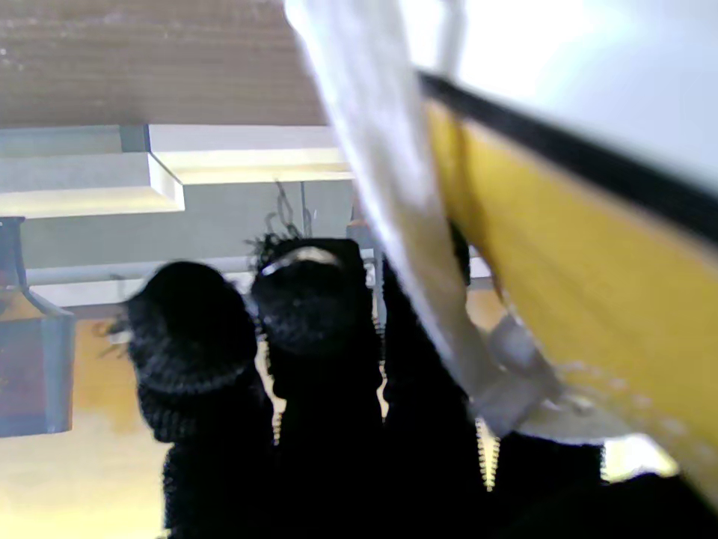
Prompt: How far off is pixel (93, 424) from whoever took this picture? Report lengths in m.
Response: 0.482 m

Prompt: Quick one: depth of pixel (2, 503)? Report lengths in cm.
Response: 47.4 cm

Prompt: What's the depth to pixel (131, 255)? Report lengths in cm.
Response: 48.0 cm

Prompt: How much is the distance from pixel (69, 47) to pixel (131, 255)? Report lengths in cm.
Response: 32.2 cm

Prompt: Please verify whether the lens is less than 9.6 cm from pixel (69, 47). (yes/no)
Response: No

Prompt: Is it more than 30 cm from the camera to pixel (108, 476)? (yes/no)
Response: Yes

